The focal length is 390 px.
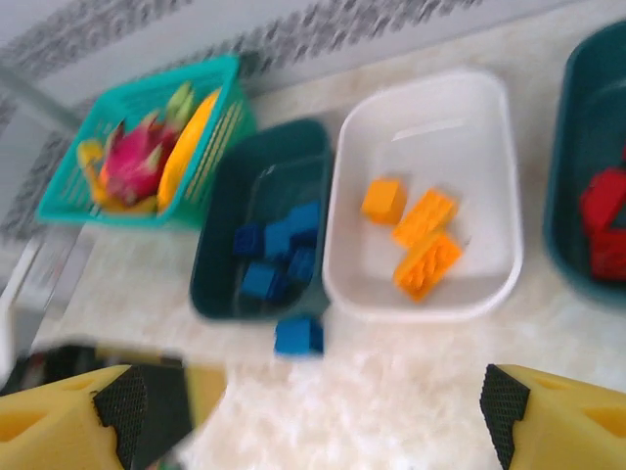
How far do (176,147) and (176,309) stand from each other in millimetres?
231

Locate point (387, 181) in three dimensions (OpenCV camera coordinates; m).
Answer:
(0.077, -0.059, 0.396)

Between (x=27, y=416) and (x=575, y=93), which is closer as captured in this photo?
(x=27, y=416)

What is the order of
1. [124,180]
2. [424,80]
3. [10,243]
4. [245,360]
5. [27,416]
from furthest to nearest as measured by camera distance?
[10,243], [124,180], [245,360], [424,80], [27,416]

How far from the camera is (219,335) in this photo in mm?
463

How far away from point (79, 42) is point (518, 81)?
24.87 inches

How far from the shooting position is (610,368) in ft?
0.905

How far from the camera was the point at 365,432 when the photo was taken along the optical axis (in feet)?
1.111

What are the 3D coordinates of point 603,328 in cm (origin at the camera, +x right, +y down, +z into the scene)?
(22.0, 6.7, 28.8)

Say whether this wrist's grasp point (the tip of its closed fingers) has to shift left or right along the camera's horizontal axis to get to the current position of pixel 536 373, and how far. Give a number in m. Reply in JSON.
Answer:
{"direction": "right", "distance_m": 0.048}

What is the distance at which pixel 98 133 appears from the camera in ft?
2.219

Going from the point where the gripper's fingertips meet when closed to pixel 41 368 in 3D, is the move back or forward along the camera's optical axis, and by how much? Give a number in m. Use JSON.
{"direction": "forward", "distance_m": 0.089}

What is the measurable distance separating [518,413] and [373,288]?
0.310 m

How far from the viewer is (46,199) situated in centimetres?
62.2

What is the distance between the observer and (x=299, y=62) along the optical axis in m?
0.560

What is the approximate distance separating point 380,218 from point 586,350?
0.205 metres

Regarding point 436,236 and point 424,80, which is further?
point 424,80

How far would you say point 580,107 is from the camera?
1.147 ft

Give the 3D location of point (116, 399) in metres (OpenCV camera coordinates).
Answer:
(-0.042, 0.034, 0.081)

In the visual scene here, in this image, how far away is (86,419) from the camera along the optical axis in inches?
2.81

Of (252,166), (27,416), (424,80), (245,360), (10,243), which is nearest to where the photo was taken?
(27,416)

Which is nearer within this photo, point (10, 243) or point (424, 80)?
point (424, 80)

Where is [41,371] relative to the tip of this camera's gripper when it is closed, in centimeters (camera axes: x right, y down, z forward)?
(-12.9, 2.7, 8.6)

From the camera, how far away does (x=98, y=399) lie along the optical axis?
0.245ft

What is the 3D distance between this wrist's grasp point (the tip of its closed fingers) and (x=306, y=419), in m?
0.308

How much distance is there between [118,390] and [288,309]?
0.895 ft

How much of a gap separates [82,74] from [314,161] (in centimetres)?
47.3
